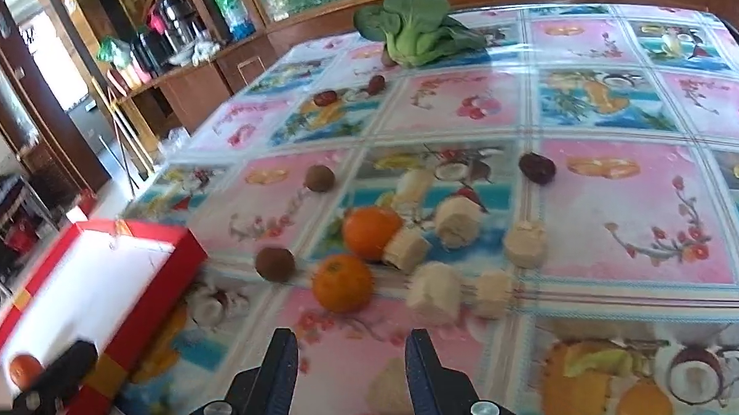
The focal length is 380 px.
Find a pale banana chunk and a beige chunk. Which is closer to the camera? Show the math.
Pale banana chunk: at (408, 248), depth ≈ 19.9 cm
Beige chunk: at (435, 284), depth ≈ 17.1 cm
Depths: 17.1 < 19.9
Answer: beige chunk
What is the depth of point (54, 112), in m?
2.54
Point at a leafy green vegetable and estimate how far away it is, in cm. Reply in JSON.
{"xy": [415, 26], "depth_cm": 38.8}
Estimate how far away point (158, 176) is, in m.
0.44
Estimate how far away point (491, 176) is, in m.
0.24
